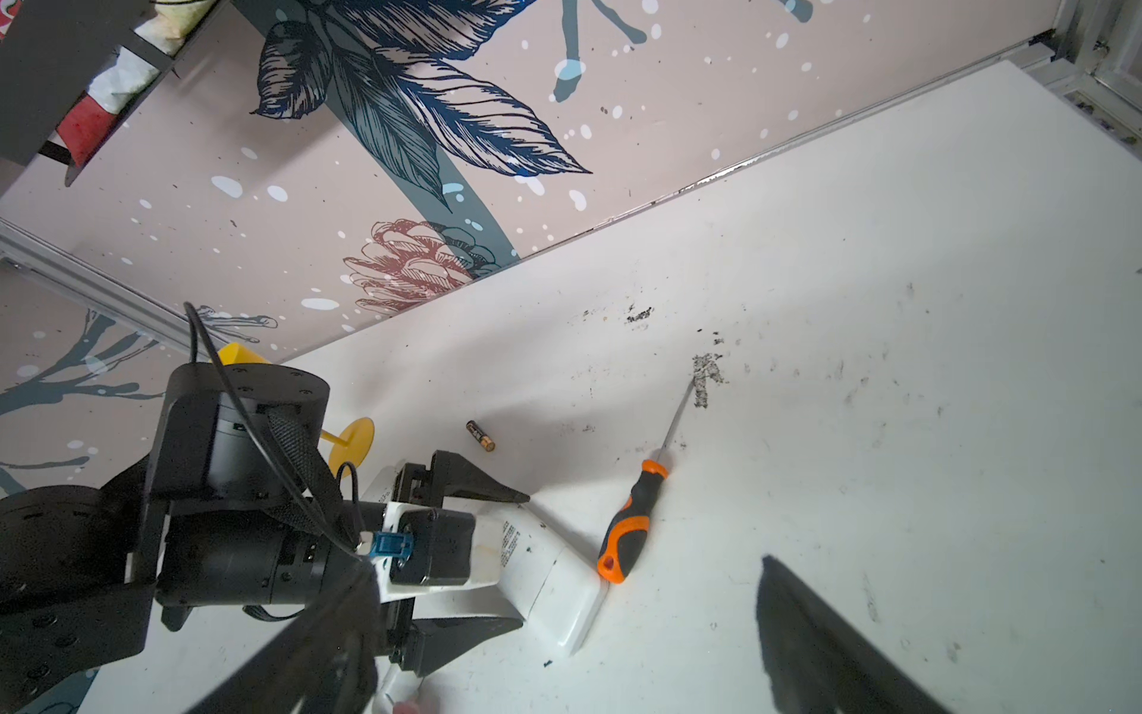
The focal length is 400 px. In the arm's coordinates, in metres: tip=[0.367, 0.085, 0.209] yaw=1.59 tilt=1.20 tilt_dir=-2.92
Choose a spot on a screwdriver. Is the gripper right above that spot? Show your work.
Screwdriver: pixel (624, 539)
Spot straight below the gripper: (720, 647)
Offset right in the picture ~ -0.044 m
Offset up in the picture ~ 0.057 m
Picture right, in the arm's axes = (cos(yaw), sin(yaw)) = (cos(1.59), sin(1.59)) = (-0.019, 1.000)
Picture up, in the arm's axes = (-sin(yaw), cos(yaw)) = (-1.000, -0.019)
Move = offset right * picture right + offset up * picture up = -0.044 * (-0.019, 1.000) + 0.057 * (-1.000, -0.019) = (-0.056, -0.045) m
New position = tip + move = (0.367, 0.085) + (-0.056, -0.045) = (0.311, 0.040) m
Length of the move = sqrt((-0.056)**2 + (-0.045)**2) = 0.072 m
Lined up (within 0.02 m)? 0.072 >= 0.02, so no
